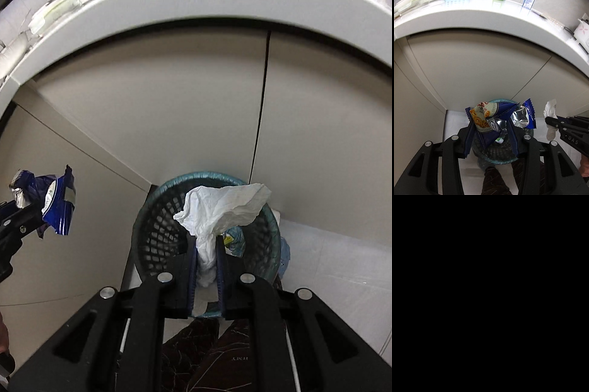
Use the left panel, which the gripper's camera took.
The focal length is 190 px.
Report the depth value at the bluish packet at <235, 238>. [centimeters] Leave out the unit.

54.0

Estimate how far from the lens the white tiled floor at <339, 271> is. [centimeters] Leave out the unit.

61.3

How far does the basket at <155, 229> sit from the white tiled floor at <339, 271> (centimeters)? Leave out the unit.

82.1

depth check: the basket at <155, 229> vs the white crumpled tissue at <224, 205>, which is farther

basket

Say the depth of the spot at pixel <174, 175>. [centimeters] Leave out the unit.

56.6

